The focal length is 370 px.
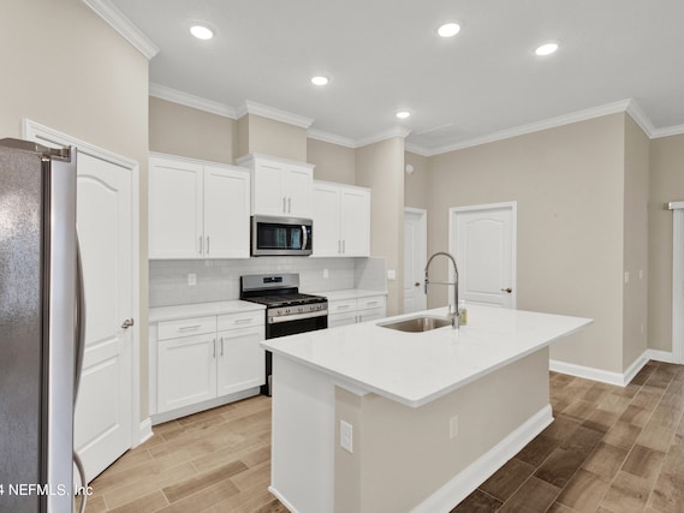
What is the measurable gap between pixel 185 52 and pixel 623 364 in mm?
5100

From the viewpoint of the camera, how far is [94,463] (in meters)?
2.26

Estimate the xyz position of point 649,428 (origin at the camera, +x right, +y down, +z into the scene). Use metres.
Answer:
(2.49, 1.39, 2.96)

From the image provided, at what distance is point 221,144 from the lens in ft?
12.8

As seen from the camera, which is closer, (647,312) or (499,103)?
(499,103)

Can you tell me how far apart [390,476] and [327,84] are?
3.12 metres

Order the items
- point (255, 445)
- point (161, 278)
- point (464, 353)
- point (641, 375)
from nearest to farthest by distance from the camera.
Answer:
point (464, 353)
point (255, 445)
point (161, 278)
point (641, 375)

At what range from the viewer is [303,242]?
409 centimetres

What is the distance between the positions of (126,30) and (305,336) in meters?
2.36

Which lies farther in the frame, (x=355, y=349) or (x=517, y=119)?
(x=517, y=119)

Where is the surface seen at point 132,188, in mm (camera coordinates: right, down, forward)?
(-1479, -485, 2618)

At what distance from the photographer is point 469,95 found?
363 centimetres

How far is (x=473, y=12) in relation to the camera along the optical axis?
235cm

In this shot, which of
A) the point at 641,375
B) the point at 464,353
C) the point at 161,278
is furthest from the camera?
the point at 641,375

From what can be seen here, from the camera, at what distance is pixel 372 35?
261 cm

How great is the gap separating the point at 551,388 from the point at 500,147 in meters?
2.97

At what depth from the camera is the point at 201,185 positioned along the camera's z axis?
3.39 metres

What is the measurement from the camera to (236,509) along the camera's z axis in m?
2.02

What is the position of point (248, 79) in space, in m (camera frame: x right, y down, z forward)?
(-0.83, -1.57, 3.28)

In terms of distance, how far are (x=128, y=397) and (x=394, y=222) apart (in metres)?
3.35

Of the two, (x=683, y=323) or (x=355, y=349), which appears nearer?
(x=355, y=349)

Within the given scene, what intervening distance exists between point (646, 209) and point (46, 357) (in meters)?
5.89

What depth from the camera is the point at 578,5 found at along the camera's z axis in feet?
7.46
